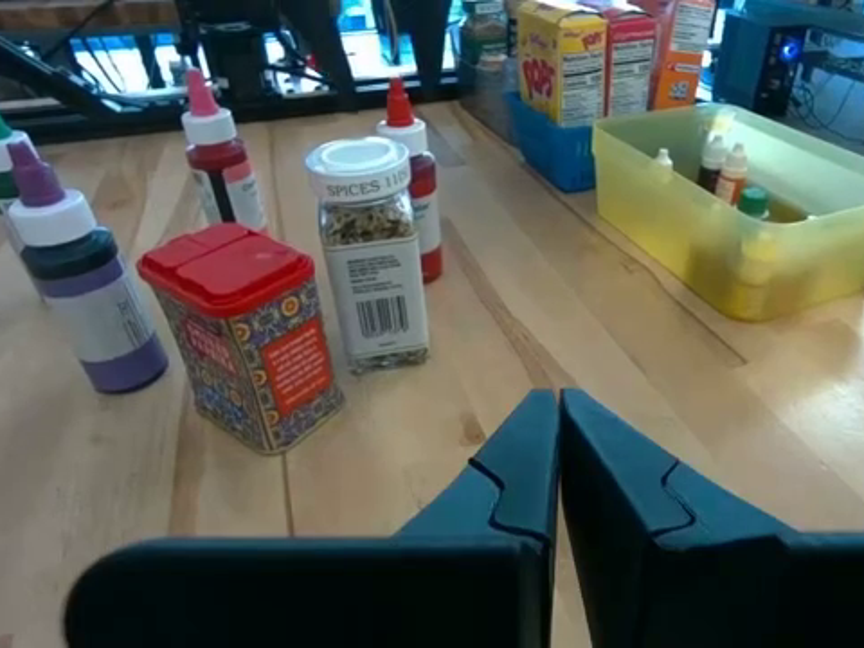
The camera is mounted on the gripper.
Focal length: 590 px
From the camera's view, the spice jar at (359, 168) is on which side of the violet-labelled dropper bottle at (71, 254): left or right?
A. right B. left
A
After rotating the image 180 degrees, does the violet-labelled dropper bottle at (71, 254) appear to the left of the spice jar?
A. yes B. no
B
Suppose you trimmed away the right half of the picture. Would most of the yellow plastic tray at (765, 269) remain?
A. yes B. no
B
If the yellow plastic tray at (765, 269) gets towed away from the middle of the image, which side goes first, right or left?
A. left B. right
B
